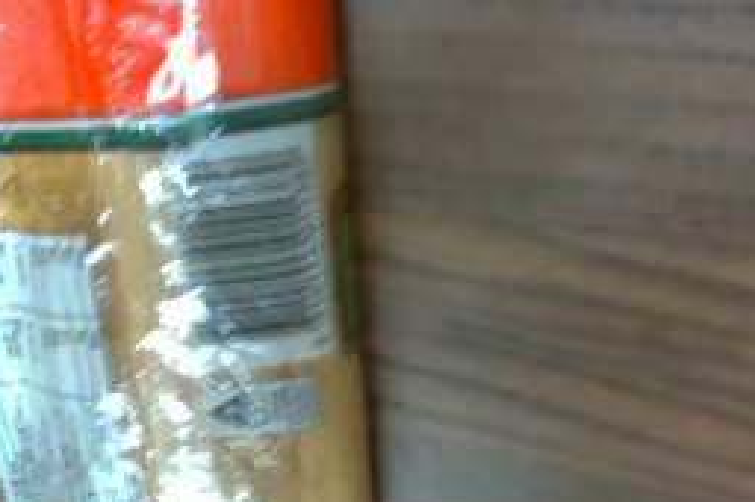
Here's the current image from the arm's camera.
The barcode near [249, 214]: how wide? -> 1.1 in
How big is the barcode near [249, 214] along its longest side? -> 1.6 in
